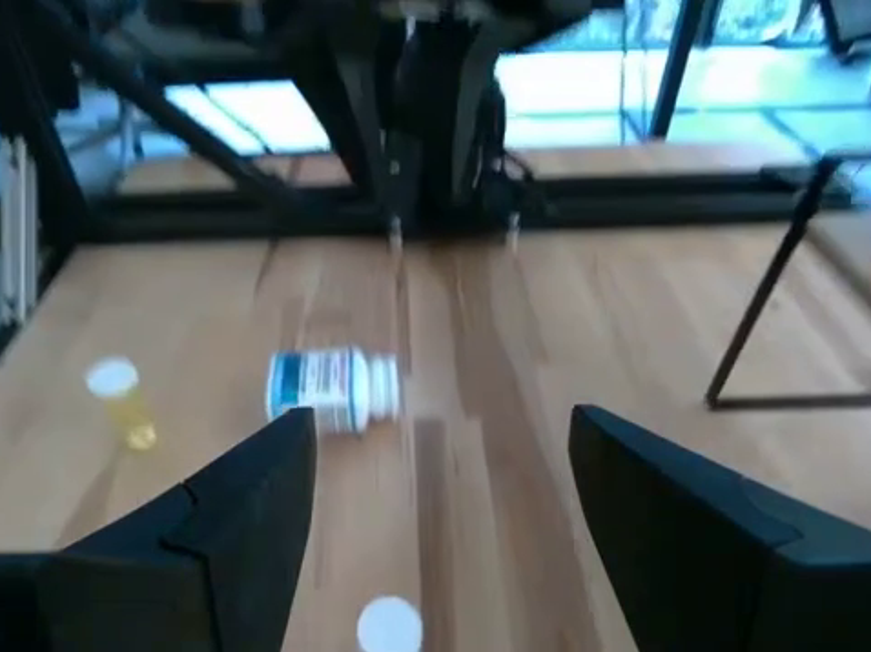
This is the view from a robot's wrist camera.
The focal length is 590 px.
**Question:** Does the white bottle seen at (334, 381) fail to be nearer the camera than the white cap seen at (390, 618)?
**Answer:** yes

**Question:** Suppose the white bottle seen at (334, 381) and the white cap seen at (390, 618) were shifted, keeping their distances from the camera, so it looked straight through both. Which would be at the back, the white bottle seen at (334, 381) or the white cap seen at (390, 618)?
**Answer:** the white bottle

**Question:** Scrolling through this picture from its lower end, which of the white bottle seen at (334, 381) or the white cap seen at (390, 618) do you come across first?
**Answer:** the white cap

